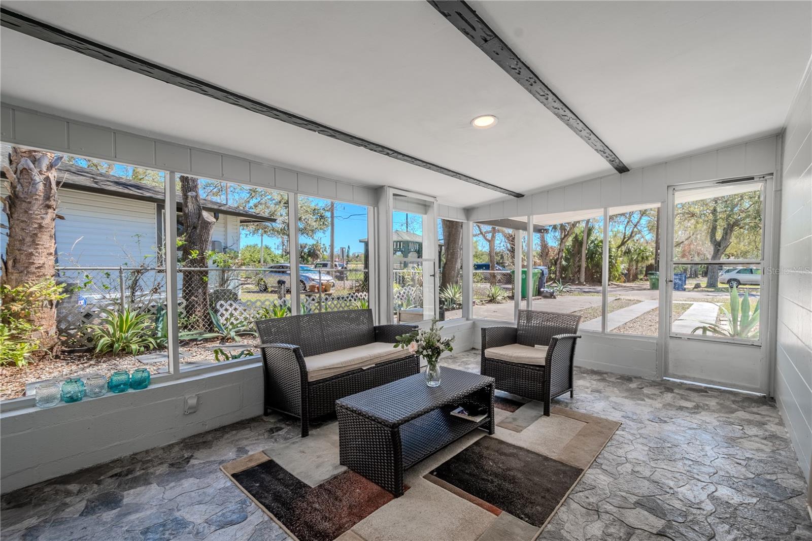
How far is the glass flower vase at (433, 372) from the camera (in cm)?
272.5
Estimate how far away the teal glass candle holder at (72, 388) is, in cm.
240.0
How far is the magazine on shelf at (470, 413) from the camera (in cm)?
292.0
